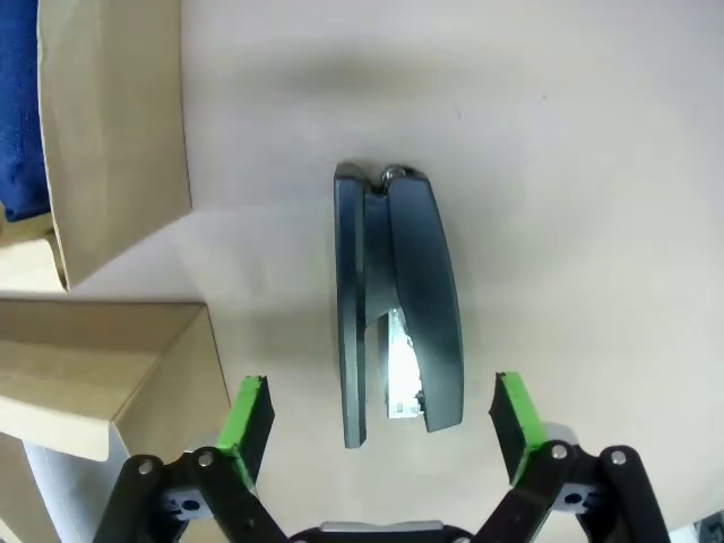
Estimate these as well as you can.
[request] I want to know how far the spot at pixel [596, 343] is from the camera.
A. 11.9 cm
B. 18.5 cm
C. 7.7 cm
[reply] B
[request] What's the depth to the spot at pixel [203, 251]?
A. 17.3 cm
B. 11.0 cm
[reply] A
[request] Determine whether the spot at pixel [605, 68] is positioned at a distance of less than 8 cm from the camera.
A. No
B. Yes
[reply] A
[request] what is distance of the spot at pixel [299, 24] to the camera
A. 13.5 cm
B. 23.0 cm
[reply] A
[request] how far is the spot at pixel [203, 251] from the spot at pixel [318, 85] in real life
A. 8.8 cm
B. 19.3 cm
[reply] A
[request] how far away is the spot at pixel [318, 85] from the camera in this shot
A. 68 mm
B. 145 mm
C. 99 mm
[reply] B
